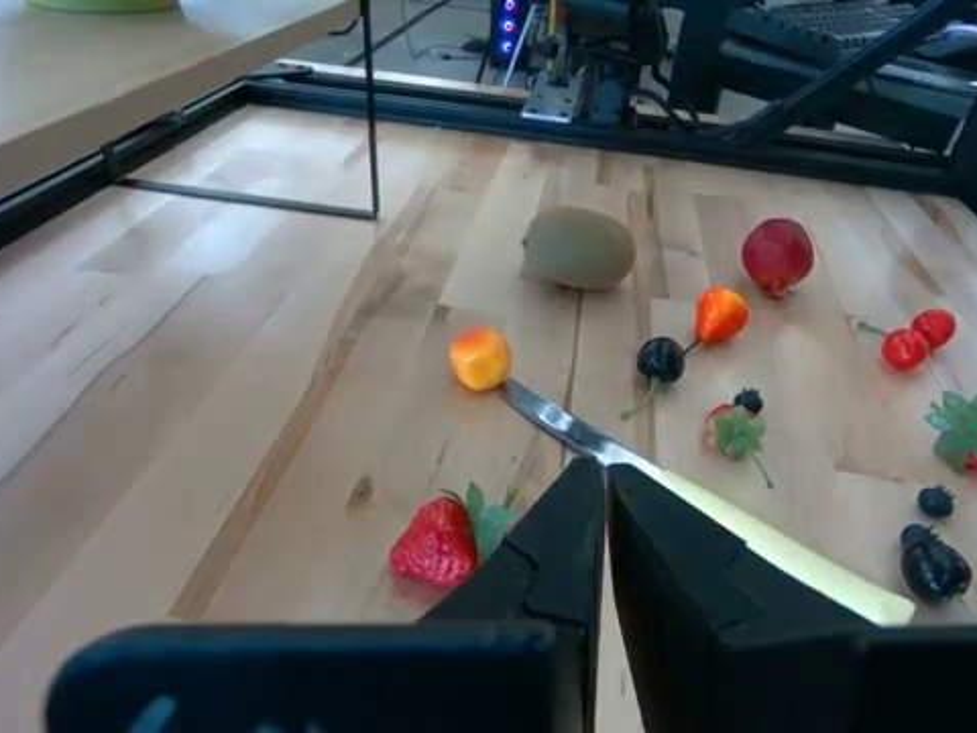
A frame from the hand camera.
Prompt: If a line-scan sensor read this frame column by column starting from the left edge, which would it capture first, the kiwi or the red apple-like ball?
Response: The kiwi

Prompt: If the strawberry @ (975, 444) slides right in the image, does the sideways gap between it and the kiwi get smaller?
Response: No

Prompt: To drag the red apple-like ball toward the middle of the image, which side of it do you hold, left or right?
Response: Left

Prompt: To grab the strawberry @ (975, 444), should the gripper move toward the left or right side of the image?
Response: Right

